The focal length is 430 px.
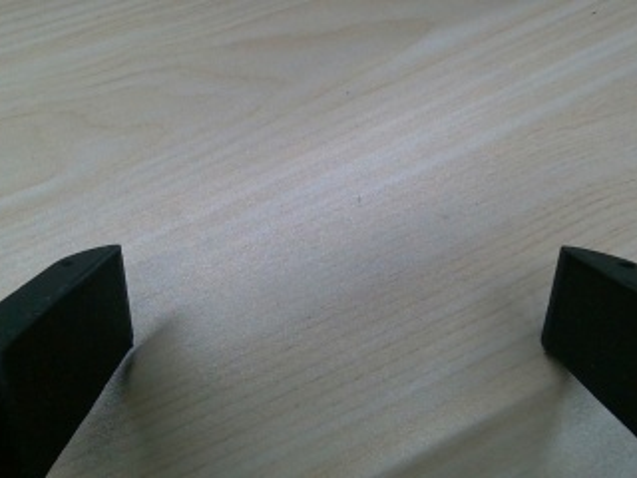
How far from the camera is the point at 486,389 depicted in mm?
133

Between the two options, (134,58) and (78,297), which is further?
(134,58)

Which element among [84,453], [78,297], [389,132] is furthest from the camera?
[389,132]

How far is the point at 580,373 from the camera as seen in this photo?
3.89 inches

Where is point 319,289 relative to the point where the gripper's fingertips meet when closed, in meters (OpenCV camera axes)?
(-0.004, 0.010, 0.033)

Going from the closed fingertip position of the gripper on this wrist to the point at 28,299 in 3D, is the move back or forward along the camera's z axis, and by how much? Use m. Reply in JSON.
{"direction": "back", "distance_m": 0.042}

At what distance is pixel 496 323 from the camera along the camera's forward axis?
142 millimetres

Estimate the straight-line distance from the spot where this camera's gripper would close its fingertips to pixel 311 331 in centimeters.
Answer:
3.5

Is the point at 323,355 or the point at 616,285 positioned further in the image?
the point at 323,355

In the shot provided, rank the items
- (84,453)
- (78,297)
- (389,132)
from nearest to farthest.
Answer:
(78,297)
(84,453)
(389,132)

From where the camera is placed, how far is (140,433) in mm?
126

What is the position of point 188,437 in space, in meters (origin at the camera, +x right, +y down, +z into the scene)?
(-0.039, 0.059, 0.125)

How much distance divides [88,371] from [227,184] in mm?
96

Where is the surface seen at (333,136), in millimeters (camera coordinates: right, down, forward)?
(6, -42, 176)

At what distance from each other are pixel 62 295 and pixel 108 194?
3.91 inches

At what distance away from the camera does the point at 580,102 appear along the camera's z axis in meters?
0.187

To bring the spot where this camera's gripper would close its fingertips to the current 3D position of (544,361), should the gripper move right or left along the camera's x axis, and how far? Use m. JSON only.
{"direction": "right", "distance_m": 0.066}

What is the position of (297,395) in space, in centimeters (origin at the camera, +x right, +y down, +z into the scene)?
(-0.7, 4.8, 13.1)

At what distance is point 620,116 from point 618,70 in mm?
28

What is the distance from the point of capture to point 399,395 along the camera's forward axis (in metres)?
0.132

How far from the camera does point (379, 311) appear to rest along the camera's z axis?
14.4 cm

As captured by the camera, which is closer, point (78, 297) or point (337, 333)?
point (78, 297)

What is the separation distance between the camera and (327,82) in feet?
0.622

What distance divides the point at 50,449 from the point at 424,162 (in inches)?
5.83

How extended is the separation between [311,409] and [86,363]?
70 mm

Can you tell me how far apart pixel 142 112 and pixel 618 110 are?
0.656 ft

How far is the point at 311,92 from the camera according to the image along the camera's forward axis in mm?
187
